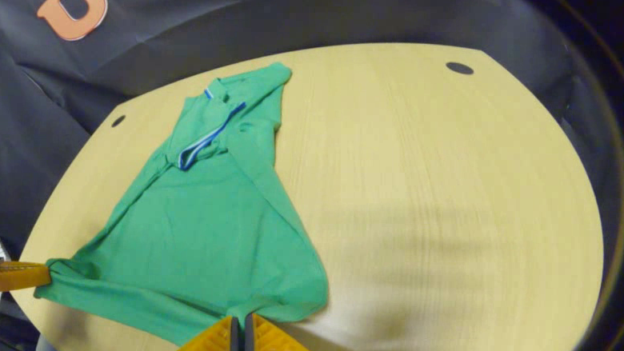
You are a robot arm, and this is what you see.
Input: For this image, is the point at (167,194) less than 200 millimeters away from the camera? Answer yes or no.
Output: No.
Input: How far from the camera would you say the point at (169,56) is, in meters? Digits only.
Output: 0.55
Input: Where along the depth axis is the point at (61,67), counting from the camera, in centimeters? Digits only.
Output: 47
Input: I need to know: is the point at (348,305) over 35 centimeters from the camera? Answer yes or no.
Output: No.
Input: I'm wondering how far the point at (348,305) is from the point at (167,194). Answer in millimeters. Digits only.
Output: 258
